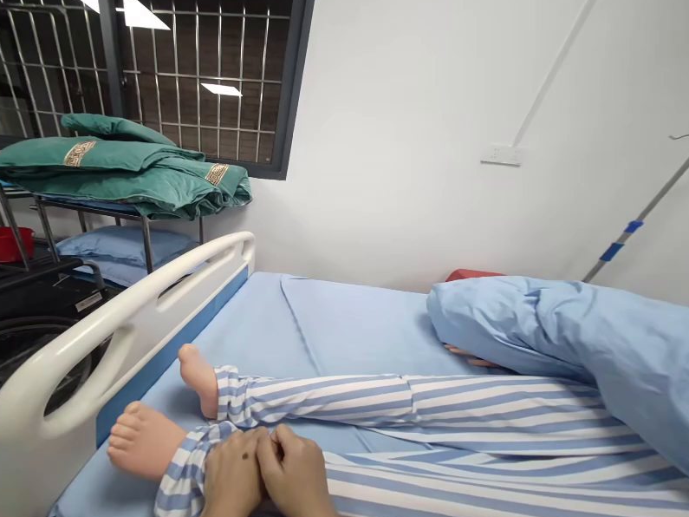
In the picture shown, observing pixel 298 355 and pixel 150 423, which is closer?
pixel 150 423

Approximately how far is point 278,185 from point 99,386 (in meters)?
1.25

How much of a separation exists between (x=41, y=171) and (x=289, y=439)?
4.781ft

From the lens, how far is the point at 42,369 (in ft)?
0.80

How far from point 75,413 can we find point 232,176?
1100 mm

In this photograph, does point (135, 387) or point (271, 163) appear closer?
point (135, 387)

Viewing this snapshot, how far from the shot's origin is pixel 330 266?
1396 mm

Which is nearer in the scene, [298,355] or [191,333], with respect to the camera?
[191,333]

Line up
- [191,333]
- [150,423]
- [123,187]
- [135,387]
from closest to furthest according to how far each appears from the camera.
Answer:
[150,423], [135,387], [191,333], [123,187]

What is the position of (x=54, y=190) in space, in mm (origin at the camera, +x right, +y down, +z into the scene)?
(-1215, -380, 926)

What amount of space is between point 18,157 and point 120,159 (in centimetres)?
43.3

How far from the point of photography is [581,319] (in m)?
0.59

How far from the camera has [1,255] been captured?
1.16m

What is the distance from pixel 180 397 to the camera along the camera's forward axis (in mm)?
463

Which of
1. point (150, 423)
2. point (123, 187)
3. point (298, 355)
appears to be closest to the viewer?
point (150, 423)

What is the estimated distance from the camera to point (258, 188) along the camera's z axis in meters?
1.35

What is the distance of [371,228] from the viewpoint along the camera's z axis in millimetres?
1336

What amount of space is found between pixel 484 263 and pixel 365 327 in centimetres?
96.1

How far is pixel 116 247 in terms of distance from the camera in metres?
1.14

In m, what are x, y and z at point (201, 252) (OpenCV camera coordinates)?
(-0.324, -0.018, 0.562)

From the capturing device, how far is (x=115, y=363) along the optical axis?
1.162 ft

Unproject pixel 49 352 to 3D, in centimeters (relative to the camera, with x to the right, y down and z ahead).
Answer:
(-34.0, 14.6, 25.4)

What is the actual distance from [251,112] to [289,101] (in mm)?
959
